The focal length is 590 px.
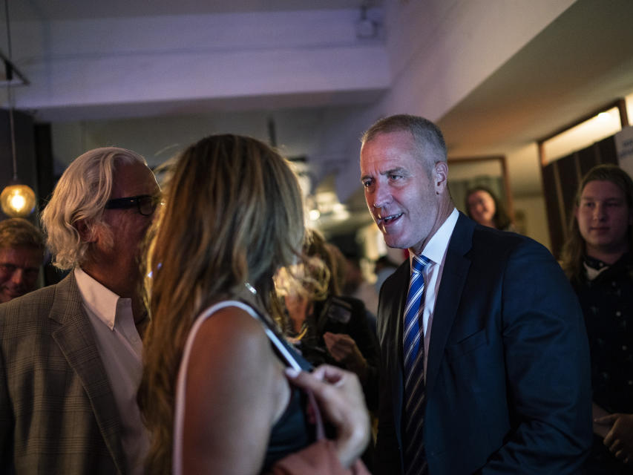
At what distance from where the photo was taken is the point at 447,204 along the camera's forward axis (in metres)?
2.06

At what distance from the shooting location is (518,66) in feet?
14.0

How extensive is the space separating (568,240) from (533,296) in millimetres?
1827

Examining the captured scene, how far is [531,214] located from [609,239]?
9.75 m

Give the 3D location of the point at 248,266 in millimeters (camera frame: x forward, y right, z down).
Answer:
(1178, -135, 58)

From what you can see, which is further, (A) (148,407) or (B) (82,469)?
(B) (82,469)

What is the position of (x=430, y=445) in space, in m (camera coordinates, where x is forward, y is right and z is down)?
(1.68, 0.32, 0.59)

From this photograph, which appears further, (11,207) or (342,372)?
(11,207)

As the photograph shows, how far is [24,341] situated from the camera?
5.37ft

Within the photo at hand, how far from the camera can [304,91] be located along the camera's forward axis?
21.5ft

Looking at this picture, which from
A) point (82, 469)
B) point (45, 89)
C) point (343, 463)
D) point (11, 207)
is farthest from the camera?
point (45, 89)

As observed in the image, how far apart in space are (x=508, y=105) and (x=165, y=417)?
4.81m

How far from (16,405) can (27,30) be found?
5800 mm

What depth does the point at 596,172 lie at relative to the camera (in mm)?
3226

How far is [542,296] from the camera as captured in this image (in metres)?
1.68

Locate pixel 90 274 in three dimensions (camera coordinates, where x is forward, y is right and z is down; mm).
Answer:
(1905, -721, 120)

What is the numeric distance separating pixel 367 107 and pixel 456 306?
6.43 m

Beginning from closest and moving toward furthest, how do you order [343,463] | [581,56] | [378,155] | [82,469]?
1. [343,463]
2. [82,469]
3. [378,155]
4. [581,56]

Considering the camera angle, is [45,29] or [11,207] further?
[45,29]

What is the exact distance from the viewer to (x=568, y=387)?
163 cm

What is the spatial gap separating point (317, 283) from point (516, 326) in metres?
1.72

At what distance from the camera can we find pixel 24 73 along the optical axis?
6.22 m

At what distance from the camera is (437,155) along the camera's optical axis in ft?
6.81
